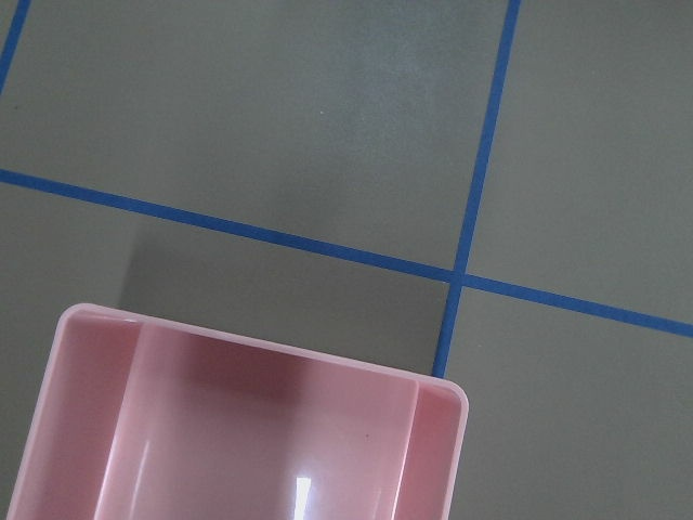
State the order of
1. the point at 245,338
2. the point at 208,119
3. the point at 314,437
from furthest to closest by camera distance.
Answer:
the point at 208,119 > the point at 314,437 > the point at 245,338

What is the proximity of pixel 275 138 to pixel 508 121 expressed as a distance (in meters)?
0.194

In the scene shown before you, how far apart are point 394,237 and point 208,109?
186mm

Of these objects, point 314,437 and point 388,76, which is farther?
point 388,76

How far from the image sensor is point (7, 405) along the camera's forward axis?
0.386 meters

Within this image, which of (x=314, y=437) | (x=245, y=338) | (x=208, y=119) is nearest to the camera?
(x=245, y=338)

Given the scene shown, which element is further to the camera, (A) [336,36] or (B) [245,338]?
(A) [336,36]

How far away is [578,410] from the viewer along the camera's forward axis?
39.7cm

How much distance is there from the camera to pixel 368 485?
0.385 meters

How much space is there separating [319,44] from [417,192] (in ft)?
0.488

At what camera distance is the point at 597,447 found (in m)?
0.394

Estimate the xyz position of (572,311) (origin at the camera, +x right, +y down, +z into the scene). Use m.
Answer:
(0.181, 0.043, 0.404)

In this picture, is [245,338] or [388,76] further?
[388,76]

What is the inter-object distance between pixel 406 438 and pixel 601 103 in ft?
1.048

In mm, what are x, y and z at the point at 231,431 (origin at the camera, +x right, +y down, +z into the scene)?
(-90, 134, 386)

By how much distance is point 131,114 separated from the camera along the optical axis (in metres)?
0.411

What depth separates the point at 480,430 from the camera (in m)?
0.393

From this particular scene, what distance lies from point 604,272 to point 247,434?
0.313 m

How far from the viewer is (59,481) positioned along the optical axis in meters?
0.320

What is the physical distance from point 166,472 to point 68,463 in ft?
0.247

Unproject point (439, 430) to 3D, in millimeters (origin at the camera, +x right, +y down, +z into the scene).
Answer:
(59, 112, 325)

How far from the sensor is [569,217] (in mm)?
411

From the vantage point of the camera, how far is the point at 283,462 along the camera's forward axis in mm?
385
